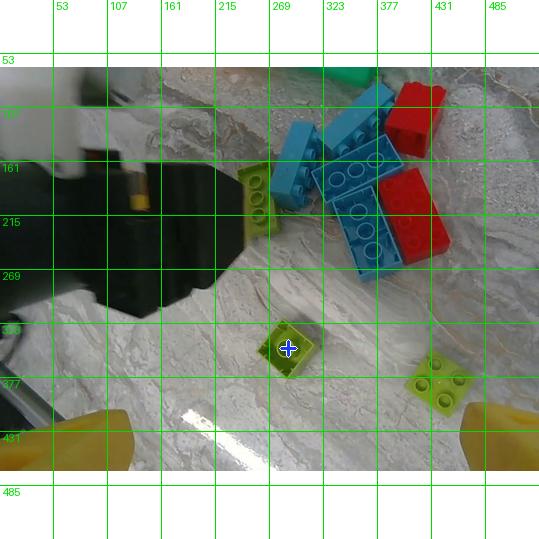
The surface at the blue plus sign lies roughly 0.17 m from the fingertips.
